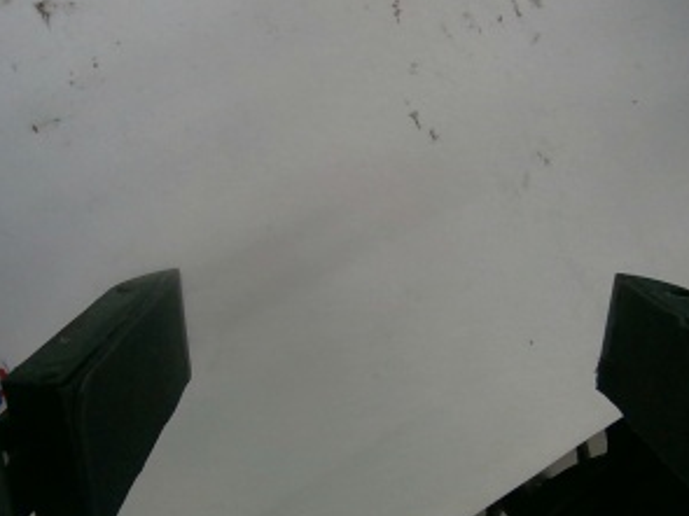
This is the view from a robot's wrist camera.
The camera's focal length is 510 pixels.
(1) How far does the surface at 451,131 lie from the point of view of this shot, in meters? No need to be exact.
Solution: about 0.21 meters
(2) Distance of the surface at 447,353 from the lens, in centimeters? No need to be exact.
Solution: about 22 centimeters
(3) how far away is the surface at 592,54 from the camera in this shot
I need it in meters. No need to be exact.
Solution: about 0.23 meters
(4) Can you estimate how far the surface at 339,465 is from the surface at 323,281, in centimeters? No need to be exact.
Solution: about 8 centimeters
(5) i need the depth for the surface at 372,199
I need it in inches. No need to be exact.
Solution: about 8 inches
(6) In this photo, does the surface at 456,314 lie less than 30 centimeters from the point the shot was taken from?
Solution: yep
